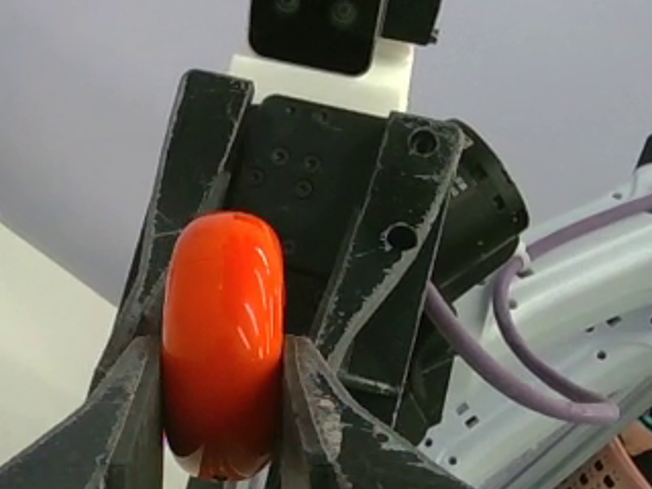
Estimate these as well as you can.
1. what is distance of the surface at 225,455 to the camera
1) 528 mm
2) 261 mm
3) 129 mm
3) 129 mm
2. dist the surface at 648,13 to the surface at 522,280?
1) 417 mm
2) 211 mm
1) 417 mm
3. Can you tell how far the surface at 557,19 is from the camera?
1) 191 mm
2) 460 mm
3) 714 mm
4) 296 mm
3) 714 mm
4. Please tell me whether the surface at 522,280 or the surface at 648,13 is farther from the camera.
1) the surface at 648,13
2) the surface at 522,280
1) the surface at 648,13
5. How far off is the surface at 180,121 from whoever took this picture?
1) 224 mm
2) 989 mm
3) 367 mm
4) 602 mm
1) 224 mm
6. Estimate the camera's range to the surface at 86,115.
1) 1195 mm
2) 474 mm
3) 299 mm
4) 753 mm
4) 753 mm
